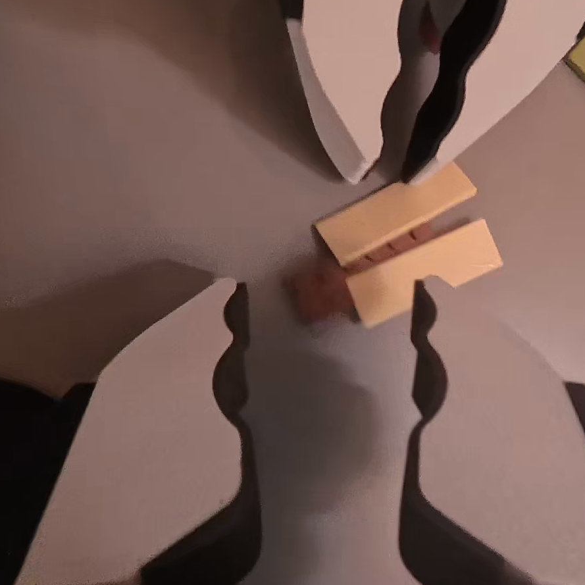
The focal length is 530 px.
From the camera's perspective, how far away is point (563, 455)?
7.5 centimetres

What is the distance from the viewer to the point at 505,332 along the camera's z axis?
102 mm

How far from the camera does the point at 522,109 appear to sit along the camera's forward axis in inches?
6.74

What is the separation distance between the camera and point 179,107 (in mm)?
164

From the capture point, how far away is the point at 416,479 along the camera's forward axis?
0.073 metres

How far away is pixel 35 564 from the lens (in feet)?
0.213

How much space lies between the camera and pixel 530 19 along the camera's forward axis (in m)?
0.115

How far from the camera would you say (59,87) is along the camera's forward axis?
0.531 ft
